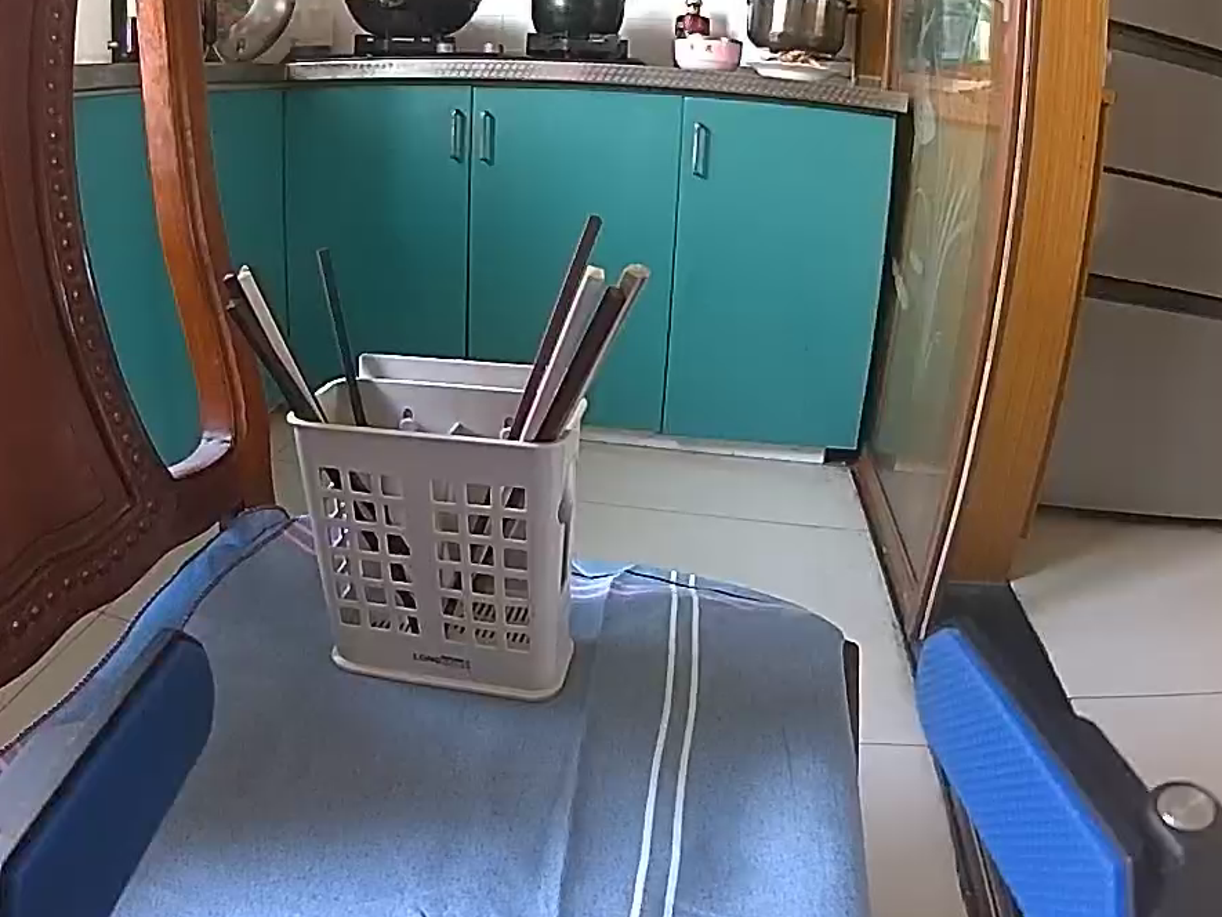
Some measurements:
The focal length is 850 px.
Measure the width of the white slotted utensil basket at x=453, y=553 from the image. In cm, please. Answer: about 13.5 cm
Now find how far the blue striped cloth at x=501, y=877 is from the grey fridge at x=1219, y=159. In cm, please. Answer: about 173.0 cm
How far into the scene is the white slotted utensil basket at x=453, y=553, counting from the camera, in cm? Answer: about 41.6 cm
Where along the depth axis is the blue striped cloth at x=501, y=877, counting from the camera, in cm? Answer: about 31.2 cm
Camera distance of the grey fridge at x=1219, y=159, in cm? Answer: about 125.4 cm
